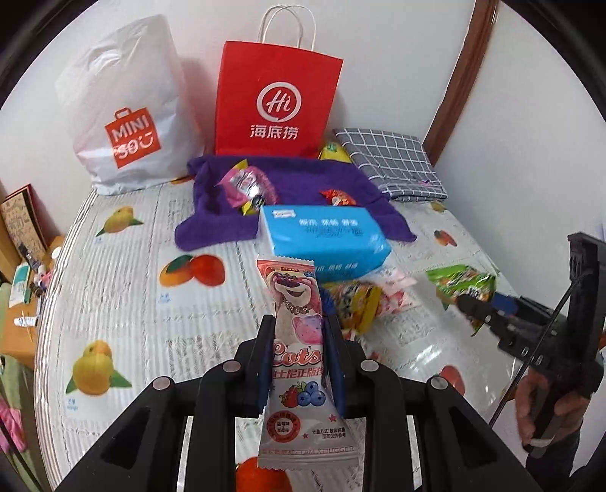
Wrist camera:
(1) Kindly provide the distance between point 214,154 and point 238,246. Answer in centimetres.
Solution: 22.5
(2) Is point 199,266 more remote from the camera than point 234,161? Reply YES or NO.
Solution: NO
(3) Tell me which of point 214,154 and point 192,293 is more distant from the lens.
Solution: point 214,154
(4) What is the depth value of point 260,199? Answer in centimetres.
Solution: 30.2
(5) the depth at point 369,115? Answer in centimetres.
Solution: 53.4
(6) What's the distance from my viewpoint to point 238,246? Answer in centimetres.
Solution: 30.3
